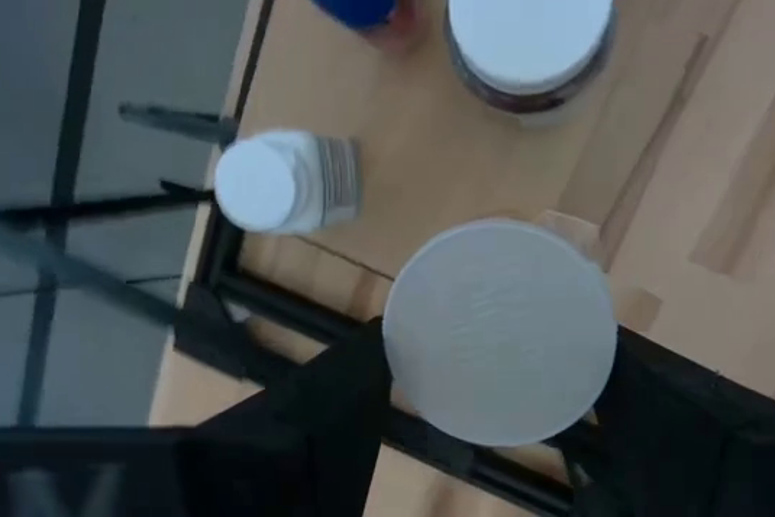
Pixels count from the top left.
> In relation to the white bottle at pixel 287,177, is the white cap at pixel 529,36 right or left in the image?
right
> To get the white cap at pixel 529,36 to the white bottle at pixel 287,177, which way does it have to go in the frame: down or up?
down
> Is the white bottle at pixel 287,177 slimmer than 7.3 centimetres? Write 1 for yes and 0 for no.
1
